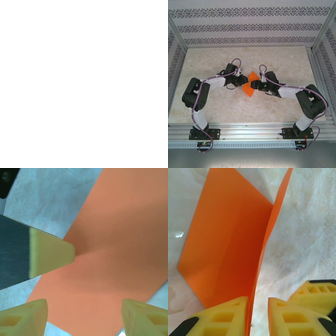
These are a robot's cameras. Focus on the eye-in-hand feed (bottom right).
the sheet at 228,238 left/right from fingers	3.0 cm left
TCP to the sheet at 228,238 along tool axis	5.7 cm
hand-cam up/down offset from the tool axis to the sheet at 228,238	2.6 cm up
